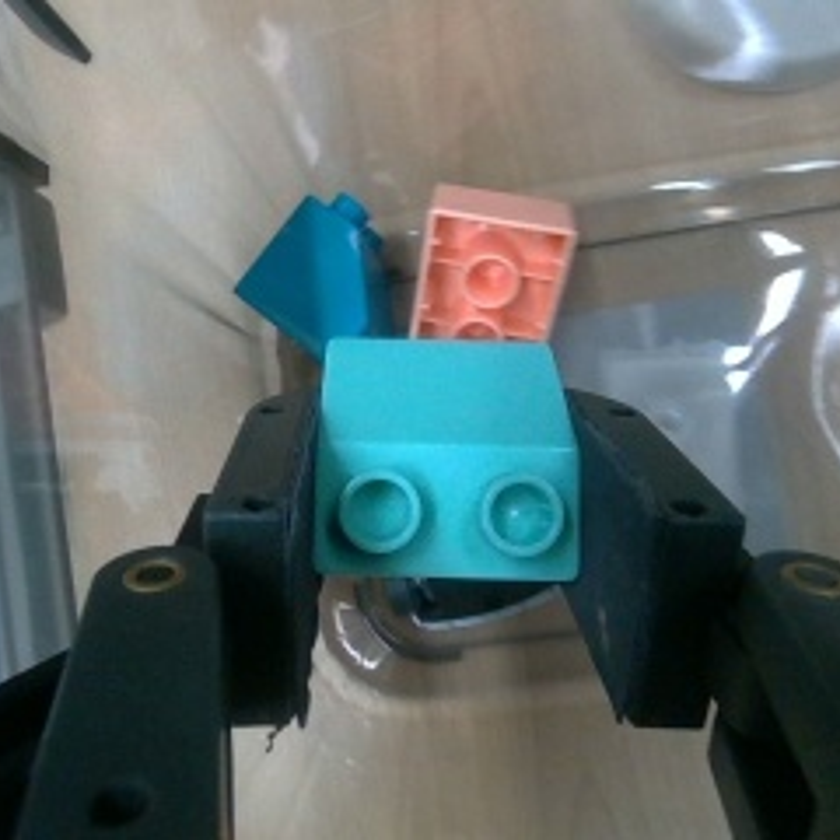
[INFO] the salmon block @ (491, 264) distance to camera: 17.0 centimetres
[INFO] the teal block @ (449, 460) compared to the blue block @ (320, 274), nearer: the teal block
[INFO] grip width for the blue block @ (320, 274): 3.3 centimetres
